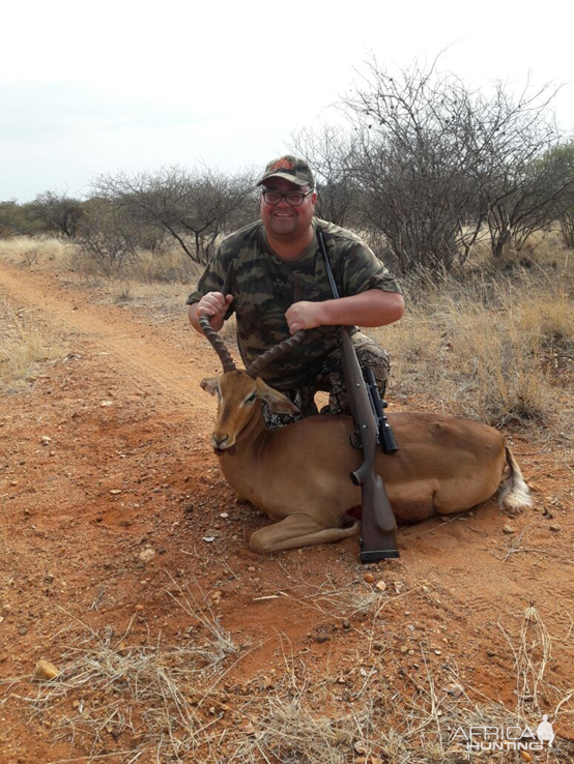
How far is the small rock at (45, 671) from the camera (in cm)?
262.7
